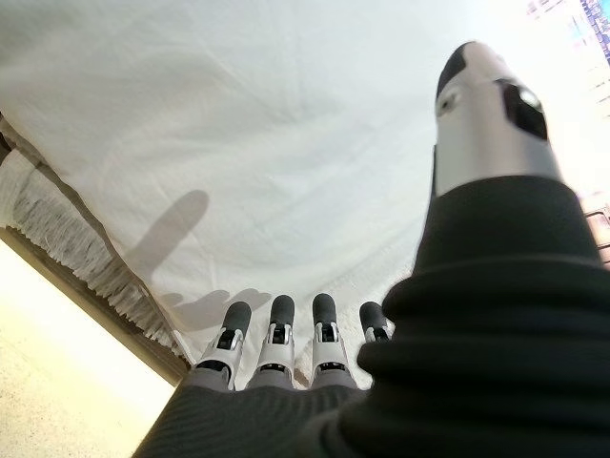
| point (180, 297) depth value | 23.4 cm |
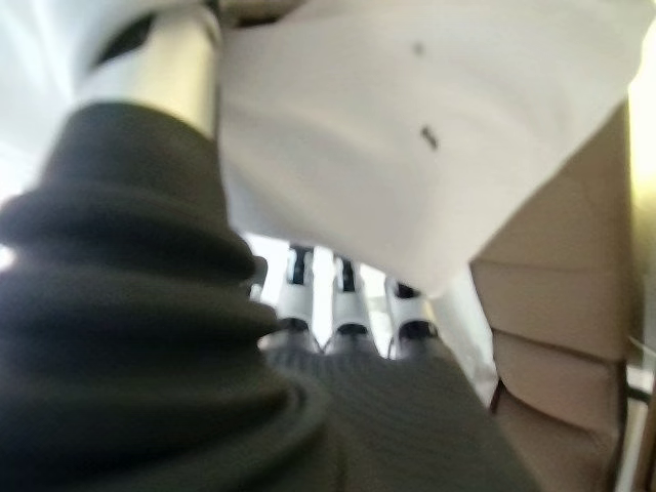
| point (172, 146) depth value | 6.2 cm |
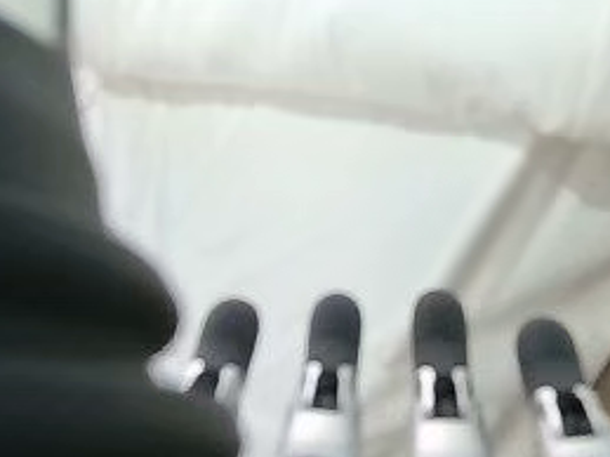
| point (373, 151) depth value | 55.8 cm |
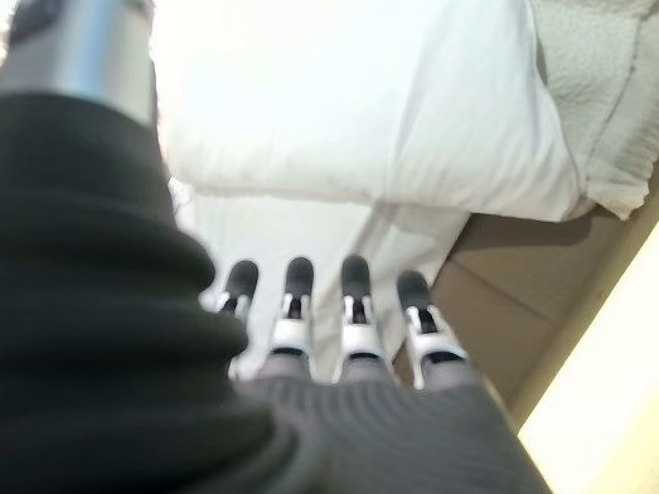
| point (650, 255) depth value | 52.3 cm |
